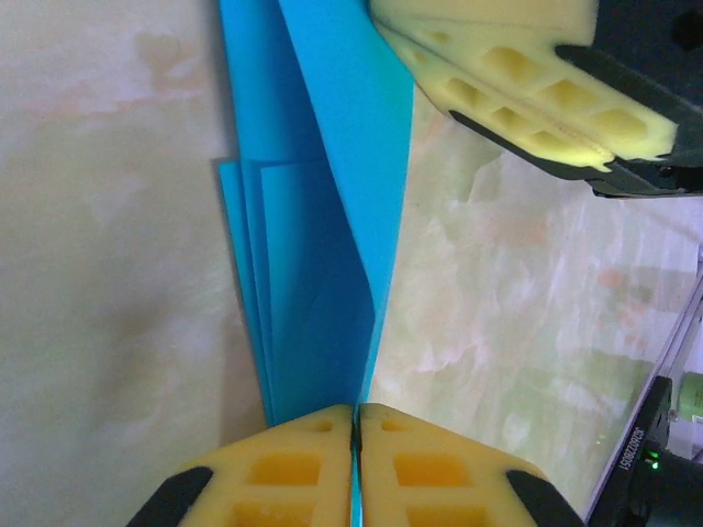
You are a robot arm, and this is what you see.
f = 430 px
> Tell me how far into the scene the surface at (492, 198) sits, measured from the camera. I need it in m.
0.135 m
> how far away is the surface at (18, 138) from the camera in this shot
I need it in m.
0.052 m
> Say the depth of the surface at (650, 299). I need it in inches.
12.6 in
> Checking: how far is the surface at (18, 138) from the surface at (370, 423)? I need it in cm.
6.9 cm
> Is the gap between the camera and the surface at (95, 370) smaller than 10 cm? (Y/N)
Y
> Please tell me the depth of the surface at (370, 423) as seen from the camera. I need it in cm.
7.9 cm
